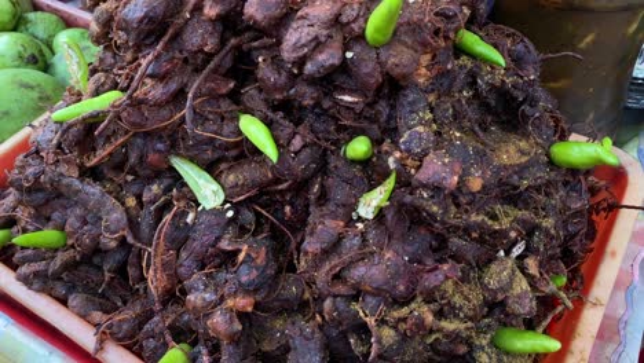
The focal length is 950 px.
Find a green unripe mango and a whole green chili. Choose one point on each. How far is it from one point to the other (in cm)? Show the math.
Green unripe mango: pixel (40, 25), depth: about 113.7 cm
Whole green chili: pixel (584, 154), depth: about 68.3 cm
Offset across the image: about 55.0 cm
Depth offset = 113.7 - 68.3 = 45.4 cm
Straight-line distance = sqrt(offset across the image^2 + depth offset^2) = sqrt(55.0^2 + 45.4^2) = 71.3 cm
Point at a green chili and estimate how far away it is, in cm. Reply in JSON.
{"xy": [87, 106], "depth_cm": 70.4}
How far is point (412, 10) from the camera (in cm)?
65.4
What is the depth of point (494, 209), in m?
0.675
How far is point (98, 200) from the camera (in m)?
0.733
